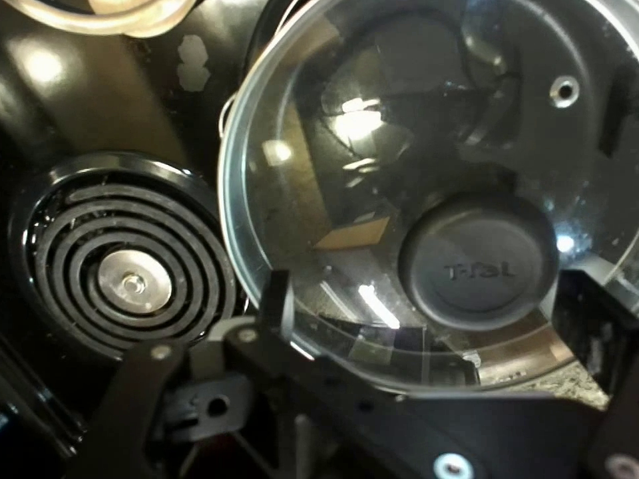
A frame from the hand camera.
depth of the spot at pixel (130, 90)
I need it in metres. In camera coordinates, the spot at pixel (130, 90) has a depth of 0.307 meters.
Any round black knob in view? yes
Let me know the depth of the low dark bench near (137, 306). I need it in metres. The camera can't see the low dark bench from here.
